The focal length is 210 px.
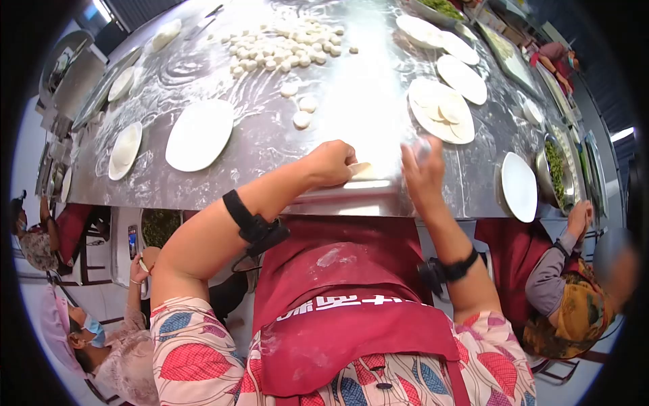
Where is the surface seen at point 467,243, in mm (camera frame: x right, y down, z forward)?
(237, 58, 290)

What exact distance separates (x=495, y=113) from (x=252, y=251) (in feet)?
2.43

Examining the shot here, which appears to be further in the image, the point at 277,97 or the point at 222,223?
the point at 277,97

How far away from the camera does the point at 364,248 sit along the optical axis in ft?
1.46

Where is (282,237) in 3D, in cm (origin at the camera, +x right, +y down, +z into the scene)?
(-6.8, 4.2, 30.0)

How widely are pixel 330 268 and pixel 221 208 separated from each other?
0.701 feet

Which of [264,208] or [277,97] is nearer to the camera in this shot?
[264,208]

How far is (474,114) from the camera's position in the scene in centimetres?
42.3

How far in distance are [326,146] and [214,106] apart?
1.017ft

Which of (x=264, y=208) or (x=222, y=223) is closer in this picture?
(x=222, y=223)

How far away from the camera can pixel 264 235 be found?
10.81 inches

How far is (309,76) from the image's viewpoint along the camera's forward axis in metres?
0.42

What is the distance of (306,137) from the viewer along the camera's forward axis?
39.1cm

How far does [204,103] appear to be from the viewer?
38.4cm

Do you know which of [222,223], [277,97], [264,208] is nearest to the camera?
[222,223]

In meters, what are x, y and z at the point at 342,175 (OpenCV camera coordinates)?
(0.022, -0.049, 0.296)

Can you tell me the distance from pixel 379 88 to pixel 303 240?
1.260ft

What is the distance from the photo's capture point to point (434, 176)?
10.87 inches

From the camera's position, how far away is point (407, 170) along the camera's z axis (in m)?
0.30

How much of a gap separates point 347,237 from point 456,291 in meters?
0.24

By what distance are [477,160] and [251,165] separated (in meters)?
0.52

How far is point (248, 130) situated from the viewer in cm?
38.9

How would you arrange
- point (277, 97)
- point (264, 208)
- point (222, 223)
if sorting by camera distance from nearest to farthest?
1. point (222, 223)
2. point (264, 208)
3. point (277, 97)
